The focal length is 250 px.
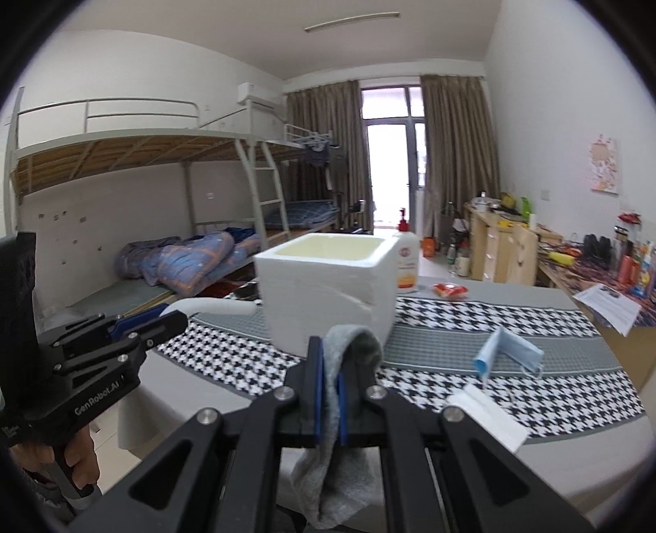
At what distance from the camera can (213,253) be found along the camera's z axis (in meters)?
1.54

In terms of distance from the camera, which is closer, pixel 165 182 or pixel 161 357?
pixel 161 357

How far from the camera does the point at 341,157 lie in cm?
351.1

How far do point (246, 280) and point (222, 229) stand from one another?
0.66 metres

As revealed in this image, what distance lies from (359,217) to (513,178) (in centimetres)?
226.7

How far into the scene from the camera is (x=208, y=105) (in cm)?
229.0

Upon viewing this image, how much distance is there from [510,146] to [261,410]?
3.45 meters

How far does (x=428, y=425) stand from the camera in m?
0.07

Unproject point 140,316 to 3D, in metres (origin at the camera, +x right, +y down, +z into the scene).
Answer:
(-0.145, 0.028, 0.153)

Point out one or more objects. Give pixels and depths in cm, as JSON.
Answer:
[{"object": "folded white cloth", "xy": [488, 414], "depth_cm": 22.8}, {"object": "small red packet", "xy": [450, 289], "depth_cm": 52.2}, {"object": "grey sock", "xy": [349, 349], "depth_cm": 10.2}, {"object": "foam box", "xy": [328, 289], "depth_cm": 31.2}, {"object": "pump bottle", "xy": [406, 263], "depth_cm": 54.7}, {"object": "blue face mask", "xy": [506, 349], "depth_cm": 31.8}]

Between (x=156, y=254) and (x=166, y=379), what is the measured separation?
5.205ft

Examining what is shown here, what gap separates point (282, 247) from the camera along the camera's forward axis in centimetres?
39.5

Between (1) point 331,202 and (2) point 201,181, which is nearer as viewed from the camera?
(2) point 201,181

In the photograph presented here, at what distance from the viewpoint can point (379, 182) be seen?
3.74 metres

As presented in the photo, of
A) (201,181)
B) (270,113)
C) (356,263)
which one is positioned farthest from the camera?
(270,113)

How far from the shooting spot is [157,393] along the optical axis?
292 mm

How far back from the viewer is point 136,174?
1722mm

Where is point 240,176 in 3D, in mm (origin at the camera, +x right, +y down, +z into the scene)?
(-1212, -1411, 3109)
